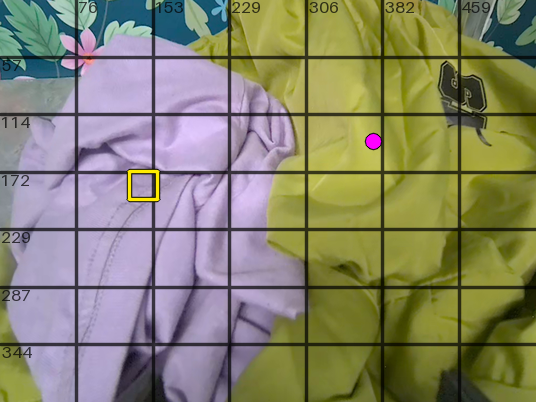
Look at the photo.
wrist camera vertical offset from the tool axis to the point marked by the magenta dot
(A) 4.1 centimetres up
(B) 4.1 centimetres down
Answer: A
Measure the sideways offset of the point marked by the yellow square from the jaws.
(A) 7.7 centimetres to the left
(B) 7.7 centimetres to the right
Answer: A
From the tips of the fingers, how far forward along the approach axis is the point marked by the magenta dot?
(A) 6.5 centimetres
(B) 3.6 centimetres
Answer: A
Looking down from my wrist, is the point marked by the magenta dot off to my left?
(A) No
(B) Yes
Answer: A
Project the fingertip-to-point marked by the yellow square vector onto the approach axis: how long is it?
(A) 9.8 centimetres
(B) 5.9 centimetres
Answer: A
